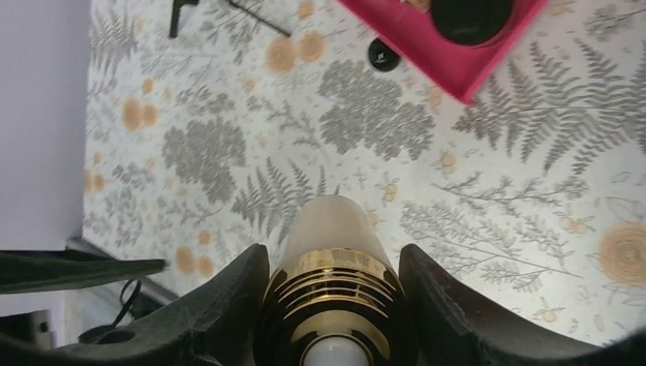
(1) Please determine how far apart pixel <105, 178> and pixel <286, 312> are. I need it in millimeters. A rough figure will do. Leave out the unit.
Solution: 673
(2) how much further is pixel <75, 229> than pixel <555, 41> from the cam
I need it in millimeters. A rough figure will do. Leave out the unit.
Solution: 459
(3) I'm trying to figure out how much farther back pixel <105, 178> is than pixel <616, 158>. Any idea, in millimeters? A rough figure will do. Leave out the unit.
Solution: 381
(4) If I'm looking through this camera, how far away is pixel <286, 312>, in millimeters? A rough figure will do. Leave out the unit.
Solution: 106
